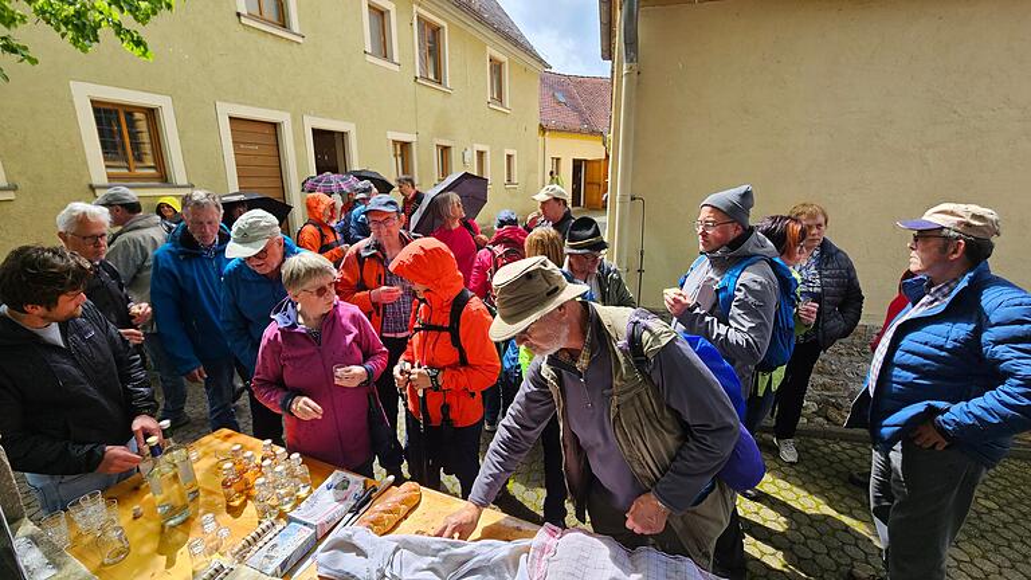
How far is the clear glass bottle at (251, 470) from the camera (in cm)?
199.4
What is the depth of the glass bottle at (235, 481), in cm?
188.9
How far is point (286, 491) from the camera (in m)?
1.84
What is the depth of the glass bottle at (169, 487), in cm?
177.0
